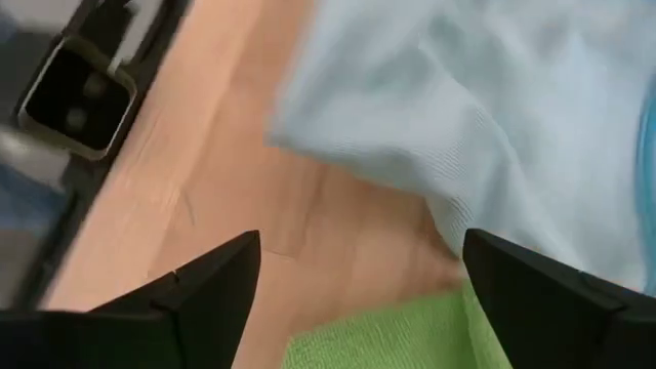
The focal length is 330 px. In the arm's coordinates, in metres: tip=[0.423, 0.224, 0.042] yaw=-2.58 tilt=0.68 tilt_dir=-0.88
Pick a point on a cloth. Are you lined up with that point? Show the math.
Cloth: at (467, 97)
Where the gripper would land, going straight down: (363, 258)
Offset right in the picture ≈ 0.049 m
Offset up in the picture ≈ 0.071 m
Picture right, in the arm's axes = (cos(yaw), sin(yaw)) = (cos(-2.58), sin(-2.58)) = (-0.846, -0.533)
Picture up, in the arm's axes = (-sin(yaw), cos(yaw)) = (0.533, -0.846)
Move = offset right × picture right + offset up × picture up = 0.049 × (-0.846, -0.533) + 0.071 × (0.533, -0.846) = (-0.004, -0.086) m
New position = tip + move = (0.423, 0.224) + (-0.004, -0.086) = (0.419, 0.138) m
Length of the move = √((-0.004)² + (-0.086)²) = 0.086 m
Lined up (within 0.02 m)? 0.086 ≥ 0.02, so no
